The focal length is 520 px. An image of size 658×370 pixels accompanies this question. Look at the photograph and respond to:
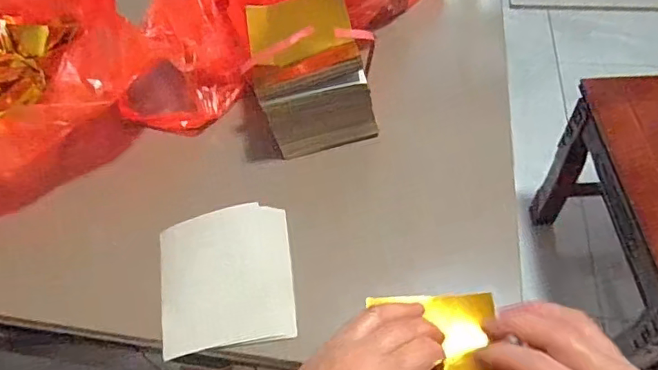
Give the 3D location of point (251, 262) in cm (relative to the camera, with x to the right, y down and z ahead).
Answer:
(-6.3, 6.2, 42.6)

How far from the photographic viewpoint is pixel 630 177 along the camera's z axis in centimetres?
125.7

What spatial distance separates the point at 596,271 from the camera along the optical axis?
1.309 meters

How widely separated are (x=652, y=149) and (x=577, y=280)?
36.3 centimetres

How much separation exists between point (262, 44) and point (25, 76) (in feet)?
0.834

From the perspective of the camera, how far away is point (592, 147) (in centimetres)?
105.1

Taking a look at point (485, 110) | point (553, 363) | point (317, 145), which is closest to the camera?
point (553, 363)

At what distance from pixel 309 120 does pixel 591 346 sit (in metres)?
0.269

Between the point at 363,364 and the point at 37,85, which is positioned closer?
the point at 363,364

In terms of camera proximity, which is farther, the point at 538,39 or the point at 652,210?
the point at 538,39

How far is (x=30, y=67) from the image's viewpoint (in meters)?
0.518

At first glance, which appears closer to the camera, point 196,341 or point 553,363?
point 553,363

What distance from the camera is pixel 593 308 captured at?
1.300 metres

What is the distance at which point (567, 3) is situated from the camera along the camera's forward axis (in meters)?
2.045

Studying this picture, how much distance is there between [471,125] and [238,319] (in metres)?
1.436

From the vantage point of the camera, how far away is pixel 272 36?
0.442m

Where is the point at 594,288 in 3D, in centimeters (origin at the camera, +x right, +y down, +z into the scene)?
(64.0, 24.8, 131.6)

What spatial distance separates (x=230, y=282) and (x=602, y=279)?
45.18 inches

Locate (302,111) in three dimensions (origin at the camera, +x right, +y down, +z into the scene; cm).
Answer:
(-2.4, -6.5, 45.3)

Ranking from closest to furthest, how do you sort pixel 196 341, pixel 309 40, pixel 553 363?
pixel 553 363, pixel 196 341, pixel 309 40

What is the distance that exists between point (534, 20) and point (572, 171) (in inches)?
38.17

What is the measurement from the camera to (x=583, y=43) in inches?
82.62

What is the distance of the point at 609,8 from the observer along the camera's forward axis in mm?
2036
